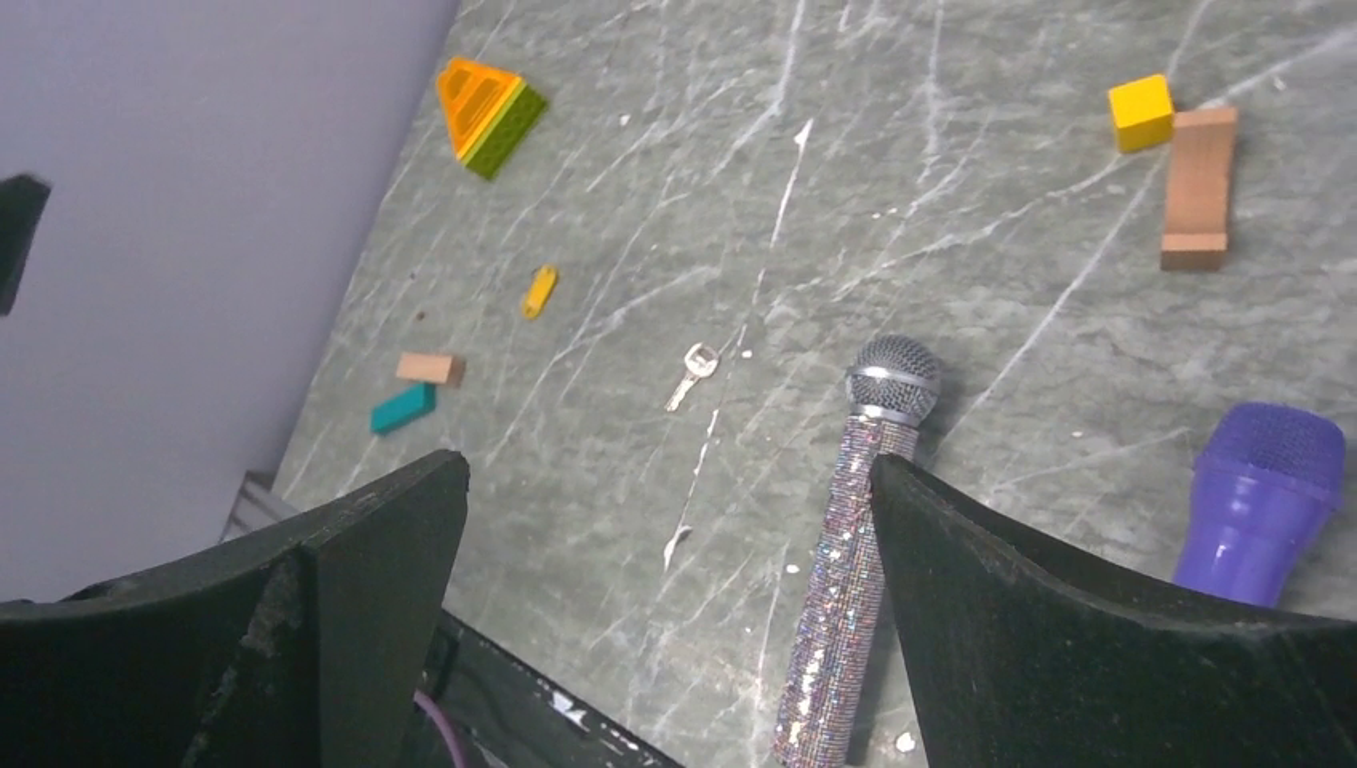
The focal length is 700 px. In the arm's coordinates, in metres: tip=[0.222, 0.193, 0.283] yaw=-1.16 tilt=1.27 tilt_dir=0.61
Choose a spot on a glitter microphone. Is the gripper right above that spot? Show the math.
Glitter microphone: pixel (840, 560)
Where the gripper would land: (959, 563)
Error right in the image ≈ -0.050 m
Error up in the image ≈ 0.001 m
Image right, in the arm's axes = (cos(yaw), sin(yaw)) = (cos(-1.16), sin(-1.16)) = (0.399, -0.917)
Image up, in the arm's axes = (-sin(yaw), cos(yaw)) = (0.917, 0.399)
Move = error right · image right + error up · image up = -0.050 · (0.399, -0.917) + 0.001 · (0.917, 0.399) = (-0.019, 0.046) m
Goal = tip + move = (0.222, 0.193) + (-0.019, 0.046) = (0.203, 0.239) m
Length of the move = √((-0.019)² + 0.046²) = 0.050 m
Lined up (within 0.02 m)? 0.050 ≥ 0.02, so no
